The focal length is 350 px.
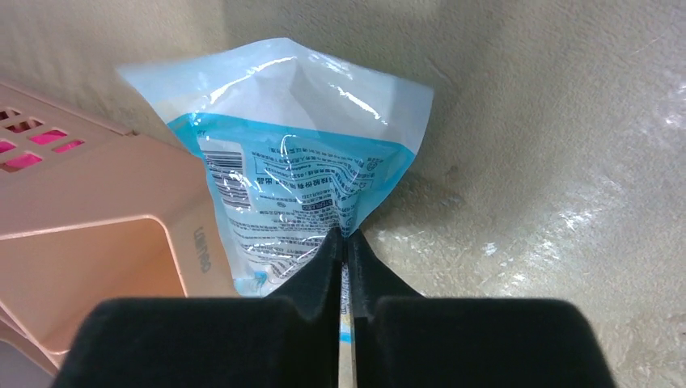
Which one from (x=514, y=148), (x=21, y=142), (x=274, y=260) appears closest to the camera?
(x=514, y=148)

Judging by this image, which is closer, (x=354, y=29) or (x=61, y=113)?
(x=354, y=29)

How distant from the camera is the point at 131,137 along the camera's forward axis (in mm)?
189

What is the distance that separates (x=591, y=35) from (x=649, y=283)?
3.18 inches

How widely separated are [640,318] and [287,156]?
134mm

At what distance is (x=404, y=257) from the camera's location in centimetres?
15.3

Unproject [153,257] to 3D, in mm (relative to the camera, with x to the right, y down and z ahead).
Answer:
(-125, 37, 221)

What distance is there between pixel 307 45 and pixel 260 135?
0.114 feet

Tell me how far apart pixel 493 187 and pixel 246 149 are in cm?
8.8

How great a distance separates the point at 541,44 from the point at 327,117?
0.065m

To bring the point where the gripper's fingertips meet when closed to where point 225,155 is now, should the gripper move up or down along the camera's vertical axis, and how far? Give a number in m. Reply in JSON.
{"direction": "up", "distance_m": 0.032}

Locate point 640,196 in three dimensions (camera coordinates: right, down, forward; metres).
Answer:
(0.082, -0.001, 0.098)

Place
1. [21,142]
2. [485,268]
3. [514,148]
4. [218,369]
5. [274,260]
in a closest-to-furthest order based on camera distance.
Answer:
[218,369] < [514,148] < [485,268] < [274,260] < [21,142]

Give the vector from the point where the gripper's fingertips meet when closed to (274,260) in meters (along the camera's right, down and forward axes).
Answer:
(-0.032, 0.012, 0.008)

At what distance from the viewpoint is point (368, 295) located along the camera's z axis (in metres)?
0.079

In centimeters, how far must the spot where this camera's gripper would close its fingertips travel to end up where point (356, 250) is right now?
3.6

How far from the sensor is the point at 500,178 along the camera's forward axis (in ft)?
0.374

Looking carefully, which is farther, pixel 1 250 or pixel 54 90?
pixel 54 90

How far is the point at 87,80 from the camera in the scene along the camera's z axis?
18.9 centimetres

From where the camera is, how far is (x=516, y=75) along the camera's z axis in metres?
0.096

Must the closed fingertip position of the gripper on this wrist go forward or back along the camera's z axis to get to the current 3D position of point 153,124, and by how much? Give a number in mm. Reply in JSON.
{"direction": "forward", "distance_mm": 34}

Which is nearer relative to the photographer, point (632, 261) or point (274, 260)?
point (632, 261)

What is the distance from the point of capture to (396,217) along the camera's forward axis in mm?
142

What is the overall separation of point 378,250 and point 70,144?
0.171 m

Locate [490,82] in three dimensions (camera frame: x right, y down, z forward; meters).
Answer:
(0.040, -0.033, 0.100)

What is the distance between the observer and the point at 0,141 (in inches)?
7.12

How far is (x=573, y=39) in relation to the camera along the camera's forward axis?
0.086 m
